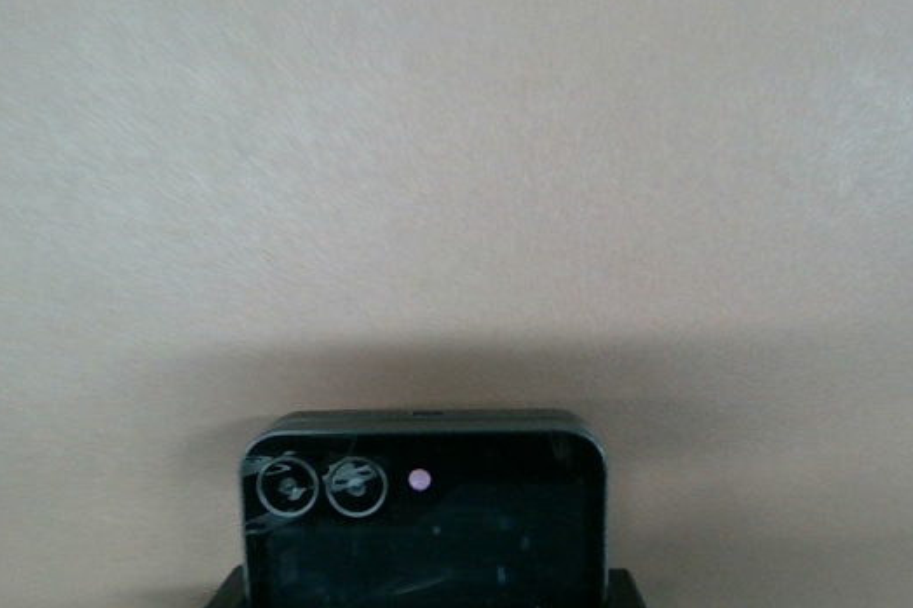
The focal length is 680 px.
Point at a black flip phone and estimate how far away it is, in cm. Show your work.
Location: (427, 570)
Edge pixels: (248, 579), (605, 579)
Size in pixels = 605 - 248 = 357 px
Real size ≈ 7.0 cm
Depth = focal length * real size / size in pixels = 680 * 7.0 / 357 = 13.3 cm
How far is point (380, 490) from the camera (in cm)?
13.0
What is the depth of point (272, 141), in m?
0.15
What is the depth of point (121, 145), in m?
0.15
